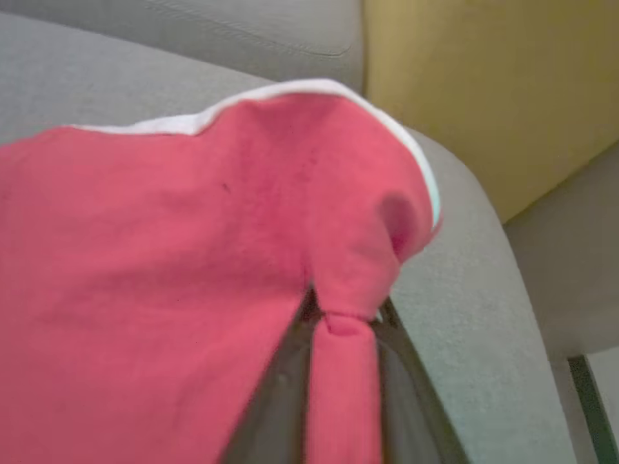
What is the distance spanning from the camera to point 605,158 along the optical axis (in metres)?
0.380

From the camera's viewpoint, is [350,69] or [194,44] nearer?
[194,44]

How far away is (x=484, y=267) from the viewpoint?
0.239m

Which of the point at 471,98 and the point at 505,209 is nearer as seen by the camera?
the point at 471,98

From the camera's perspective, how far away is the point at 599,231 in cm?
38.6

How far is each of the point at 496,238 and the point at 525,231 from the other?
0.281 m

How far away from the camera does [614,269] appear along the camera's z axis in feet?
1.189

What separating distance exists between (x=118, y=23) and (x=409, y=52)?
0.966 feet

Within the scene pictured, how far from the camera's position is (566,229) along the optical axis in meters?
0.425

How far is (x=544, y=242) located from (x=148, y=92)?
1.730 ft

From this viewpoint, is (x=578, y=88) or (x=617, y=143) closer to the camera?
(x=578, y=88)

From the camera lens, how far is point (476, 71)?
30.8 centimetres

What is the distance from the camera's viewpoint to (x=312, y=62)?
377 mm

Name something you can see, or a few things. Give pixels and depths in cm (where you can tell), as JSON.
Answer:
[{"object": "folded garment", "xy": [142, 270]}, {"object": "cushion", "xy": [482, 283], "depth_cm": 22.7}]

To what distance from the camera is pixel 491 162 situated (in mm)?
381

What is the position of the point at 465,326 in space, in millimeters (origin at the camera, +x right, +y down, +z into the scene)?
(104, 63, 200)

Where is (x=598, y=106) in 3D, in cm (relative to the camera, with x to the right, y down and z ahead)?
(30.4, -13.4, 30.9)

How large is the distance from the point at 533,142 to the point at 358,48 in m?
0.243
